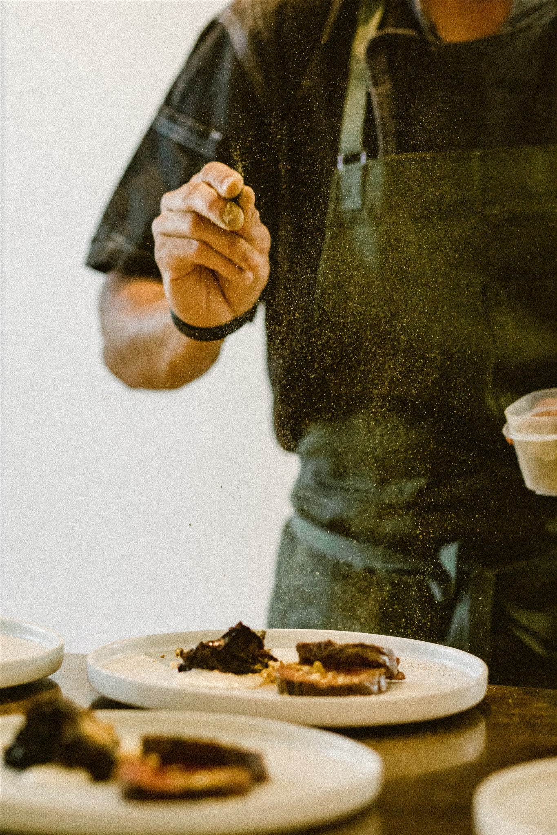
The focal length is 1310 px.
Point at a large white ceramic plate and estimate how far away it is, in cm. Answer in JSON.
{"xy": [394, 705], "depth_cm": 81.6}
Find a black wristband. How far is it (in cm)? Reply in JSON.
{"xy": [214, 331], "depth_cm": 132.7}
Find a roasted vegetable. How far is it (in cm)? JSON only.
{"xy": [229, 653], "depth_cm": 92.5}
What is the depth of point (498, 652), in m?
1.20
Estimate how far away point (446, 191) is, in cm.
125.9
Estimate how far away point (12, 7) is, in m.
1.46
